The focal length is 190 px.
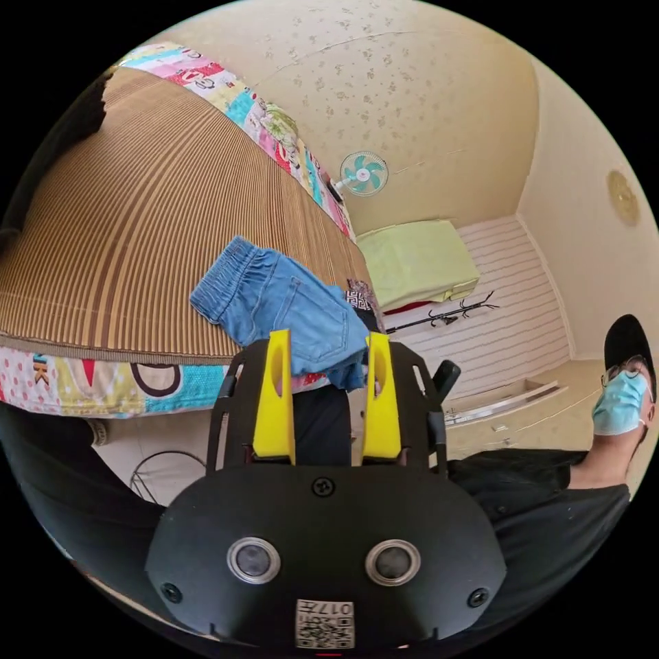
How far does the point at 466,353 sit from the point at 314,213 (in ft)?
7.573

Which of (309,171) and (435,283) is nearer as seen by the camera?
(309,171)

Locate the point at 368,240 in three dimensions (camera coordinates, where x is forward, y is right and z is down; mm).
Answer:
(2074, 411, -1118)

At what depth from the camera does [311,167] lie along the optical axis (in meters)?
1.016

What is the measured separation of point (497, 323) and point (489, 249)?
1025 millimetres

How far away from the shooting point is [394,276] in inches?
78.60

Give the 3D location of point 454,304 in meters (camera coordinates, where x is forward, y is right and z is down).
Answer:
(2.096, 1.510, -0.393)

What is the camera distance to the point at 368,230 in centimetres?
203.1

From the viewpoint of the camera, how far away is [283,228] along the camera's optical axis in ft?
1.737

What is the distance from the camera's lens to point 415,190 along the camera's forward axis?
151.0cm

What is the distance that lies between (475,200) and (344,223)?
1831 millimetres

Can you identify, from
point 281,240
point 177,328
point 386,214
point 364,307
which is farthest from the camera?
point 386,214

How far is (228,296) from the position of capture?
0.290 metres

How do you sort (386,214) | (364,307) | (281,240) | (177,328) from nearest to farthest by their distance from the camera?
(177,328) < (281,240) < (364,307) < (386,214)

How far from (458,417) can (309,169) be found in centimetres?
232.4

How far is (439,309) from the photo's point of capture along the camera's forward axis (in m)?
2.164

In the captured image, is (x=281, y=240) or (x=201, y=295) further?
(x=281, y=240)

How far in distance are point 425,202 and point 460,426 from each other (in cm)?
224.8

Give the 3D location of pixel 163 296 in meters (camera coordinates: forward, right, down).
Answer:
(0.206, -0.240, -0.056)

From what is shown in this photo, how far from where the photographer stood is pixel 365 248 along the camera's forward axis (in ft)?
6.849

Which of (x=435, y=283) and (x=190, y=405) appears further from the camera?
(x=435, y=283)

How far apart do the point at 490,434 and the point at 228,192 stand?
1.850 metres

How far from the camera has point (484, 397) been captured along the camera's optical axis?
1.900 meters
